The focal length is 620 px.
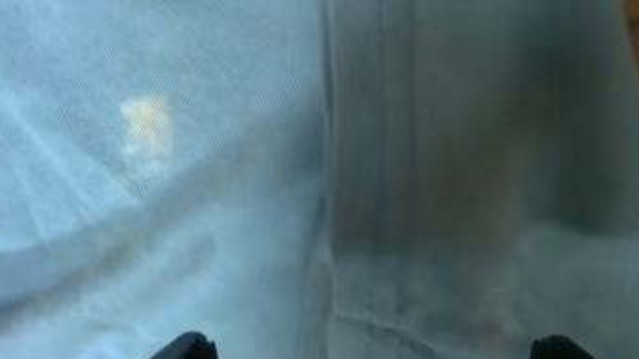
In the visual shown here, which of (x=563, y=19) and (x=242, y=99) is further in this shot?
(x=242, y=99)

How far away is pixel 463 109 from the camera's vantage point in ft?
0.398

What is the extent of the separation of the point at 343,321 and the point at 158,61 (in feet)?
0.230

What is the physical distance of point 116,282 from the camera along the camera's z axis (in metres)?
0.152

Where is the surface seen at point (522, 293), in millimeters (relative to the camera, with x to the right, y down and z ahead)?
(43, 24, 128)

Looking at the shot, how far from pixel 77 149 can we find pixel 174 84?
0.096ft

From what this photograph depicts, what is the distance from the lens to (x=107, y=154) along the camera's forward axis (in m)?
0.145

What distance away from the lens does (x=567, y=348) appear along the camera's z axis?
8.4cm

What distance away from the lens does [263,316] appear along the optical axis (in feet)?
0.475

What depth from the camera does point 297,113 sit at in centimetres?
13.1

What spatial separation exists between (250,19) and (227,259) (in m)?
0.054

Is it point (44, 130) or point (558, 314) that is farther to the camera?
point (44, 130)

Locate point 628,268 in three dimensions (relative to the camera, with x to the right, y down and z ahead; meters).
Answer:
(0.062, 0.018, 0.121)

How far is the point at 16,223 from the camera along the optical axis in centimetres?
15.6

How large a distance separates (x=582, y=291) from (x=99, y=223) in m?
0.109

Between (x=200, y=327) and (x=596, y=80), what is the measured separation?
0.103m

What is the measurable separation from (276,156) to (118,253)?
0.153 feet

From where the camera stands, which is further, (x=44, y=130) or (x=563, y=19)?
(x=44, y=130)

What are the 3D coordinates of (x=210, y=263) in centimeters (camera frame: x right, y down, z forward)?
(-2.4, 1.9, 14.5)

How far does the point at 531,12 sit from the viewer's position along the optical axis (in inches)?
4.46

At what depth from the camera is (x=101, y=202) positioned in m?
0.148
